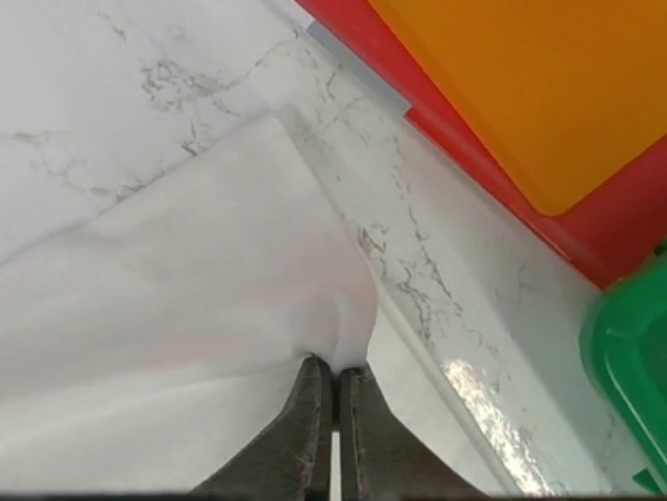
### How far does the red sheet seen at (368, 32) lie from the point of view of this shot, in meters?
0.210

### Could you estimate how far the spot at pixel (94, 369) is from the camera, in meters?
0.215

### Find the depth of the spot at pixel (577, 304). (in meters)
0.218

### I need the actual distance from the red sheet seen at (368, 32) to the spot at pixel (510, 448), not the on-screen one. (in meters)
0.144

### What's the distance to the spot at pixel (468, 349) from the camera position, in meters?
0.219

